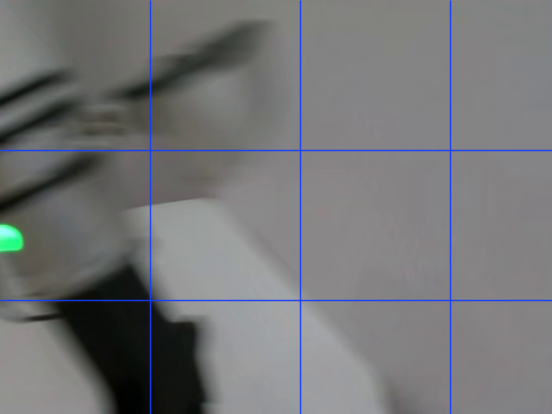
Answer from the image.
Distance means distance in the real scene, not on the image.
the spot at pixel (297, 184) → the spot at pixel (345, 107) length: 11.9 cm.
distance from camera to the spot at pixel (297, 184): 61.4 cm.
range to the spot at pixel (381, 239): 53.3 cm.
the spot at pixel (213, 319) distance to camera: 57.1 cm.
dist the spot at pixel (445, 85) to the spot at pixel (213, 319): 33.5 cm.
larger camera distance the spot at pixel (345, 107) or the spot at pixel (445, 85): The spot at pixel (345, 107).
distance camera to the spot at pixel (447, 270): 48.3 cm.
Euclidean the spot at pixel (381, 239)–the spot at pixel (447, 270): 7.5 cm.
